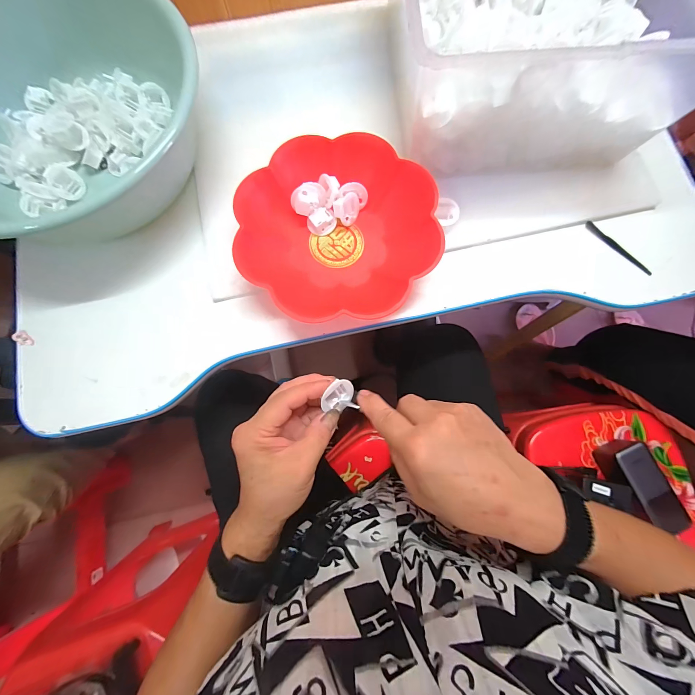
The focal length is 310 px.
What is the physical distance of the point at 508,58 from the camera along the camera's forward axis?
23.5 centimetres

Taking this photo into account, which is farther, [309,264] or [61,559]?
[61,559]

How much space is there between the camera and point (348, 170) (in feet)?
1.094

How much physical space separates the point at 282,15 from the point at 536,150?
1.221 ft

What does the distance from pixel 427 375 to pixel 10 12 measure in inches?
25.98

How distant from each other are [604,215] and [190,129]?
49.3 centimetres

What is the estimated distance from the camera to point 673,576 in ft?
0.677

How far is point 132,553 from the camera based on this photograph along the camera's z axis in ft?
2.313

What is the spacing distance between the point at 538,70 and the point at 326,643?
0.421 metres

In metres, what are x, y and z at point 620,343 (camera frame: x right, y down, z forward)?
(0.579, -0.009, 0.658)

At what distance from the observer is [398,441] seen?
0.214 metres

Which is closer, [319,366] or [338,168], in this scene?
[338,168]

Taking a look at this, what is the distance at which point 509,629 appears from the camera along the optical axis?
16.2 cm

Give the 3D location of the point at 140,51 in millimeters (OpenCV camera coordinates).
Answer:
(-280, -400, 418)

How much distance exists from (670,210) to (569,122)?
181mm

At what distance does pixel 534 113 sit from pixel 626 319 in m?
1.007

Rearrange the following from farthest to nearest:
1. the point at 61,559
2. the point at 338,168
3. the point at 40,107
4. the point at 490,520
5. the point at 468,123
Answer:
the point at 61,559, the point at 40,107, the point at 338,168, the point at 468,123, the point at 490,520

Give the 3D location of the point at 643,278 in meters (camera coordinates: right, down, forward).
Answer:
(0.338, -0.079, 0.354)

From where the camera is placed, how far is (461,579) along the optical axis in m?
0.188

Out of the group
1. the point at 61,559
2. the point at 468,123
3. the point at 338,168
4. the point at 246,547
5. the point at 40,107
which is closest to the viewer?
the point at 246,547

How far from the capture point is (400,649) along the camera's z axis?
16.7 cm

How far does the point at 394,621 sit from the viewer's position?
7.17 inches
